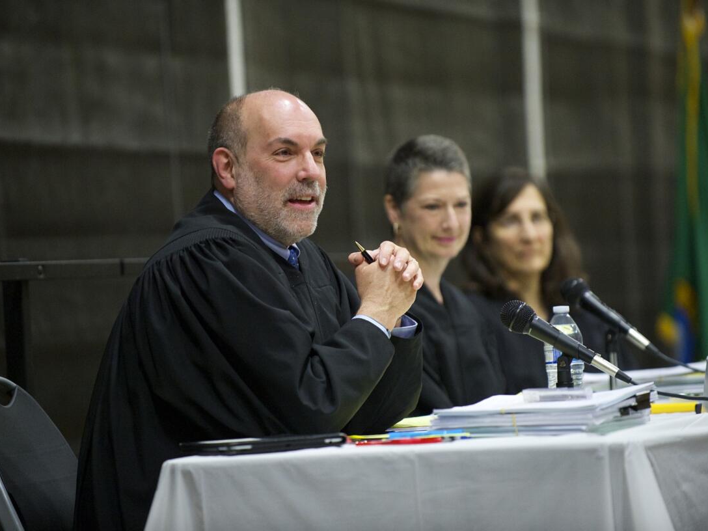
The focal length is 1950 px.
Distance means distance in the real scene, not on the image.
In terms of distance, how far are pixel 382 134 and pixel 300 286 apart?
4832 mm

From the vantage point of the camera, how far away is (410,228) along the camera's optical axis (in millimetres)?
6809

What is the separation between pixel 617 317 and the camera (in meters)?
5.37

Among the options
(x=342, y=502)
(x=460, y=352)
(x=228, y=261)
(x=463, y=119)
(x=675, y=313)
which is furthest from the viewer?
(x=675, y=313)

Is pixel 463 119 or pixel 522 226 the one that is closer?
pixel 522 226

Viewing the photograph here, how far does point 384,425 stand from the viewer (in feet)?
14.9

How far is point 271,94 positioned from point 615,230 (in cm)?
735

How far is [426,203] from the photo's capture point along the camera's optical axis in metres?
6.77

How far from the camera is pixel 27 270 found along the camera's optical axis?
17.9 ft

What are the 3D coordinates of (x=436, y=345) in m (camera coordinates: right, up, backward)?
(0.28, -0.27, -6.55)

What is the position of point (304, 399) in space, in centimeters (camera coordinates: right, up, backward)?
(-10, -27, -400)

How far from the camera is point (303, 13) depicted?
8.89m

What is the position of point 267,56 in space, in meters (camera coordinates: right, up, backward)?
(-0.38, 0.91, -8.54)

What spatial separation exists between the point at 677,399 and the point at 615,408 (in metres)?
1.45

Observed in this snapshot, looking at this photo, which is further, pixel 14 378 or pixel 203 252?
pixel 14 378

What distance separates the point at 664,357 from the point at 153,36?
9.83 feet

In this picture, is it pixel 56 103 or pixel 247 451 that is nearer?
pixel 247 451

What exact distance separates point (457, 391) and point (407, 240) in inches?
25.6

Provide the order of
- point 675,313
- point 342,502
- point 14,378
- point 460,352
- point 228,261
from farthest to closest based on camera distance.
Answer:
point 675,313, point 460,352, point 14,378, point 228,261, point 342,502

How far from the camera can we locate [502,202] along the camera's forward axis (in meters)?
7.84

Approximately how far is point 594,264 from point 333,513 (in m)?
8.41

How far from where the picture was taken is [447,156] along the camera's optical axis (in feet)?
22.5

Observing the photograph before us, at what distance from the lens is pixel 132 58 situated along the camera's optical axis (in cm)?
726
